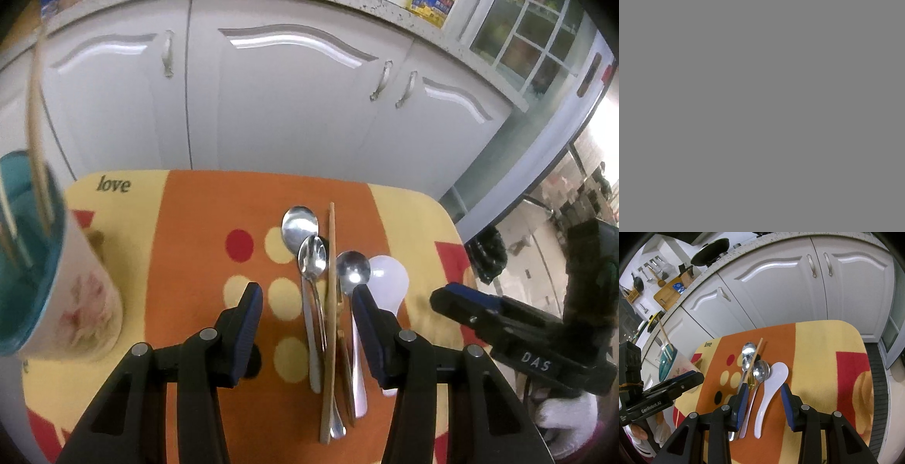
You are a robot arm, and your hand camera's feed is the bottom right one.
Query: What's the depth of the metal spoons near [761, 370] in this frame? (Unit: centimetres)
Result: 20.8 cm.
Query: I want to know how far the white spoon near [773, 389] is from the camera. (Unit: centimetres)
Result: 18.4 cm.
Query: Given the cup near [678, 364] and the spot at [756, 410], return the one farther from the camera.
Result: The cup near [678, 364].
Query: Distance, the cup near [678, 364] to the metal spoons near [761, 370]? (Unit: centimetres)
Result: 23.3 cm.
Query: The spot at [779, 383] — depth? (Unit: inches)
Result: 7.1 in.
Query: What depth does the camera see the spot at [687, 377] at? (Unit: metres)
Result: 0.131 m.
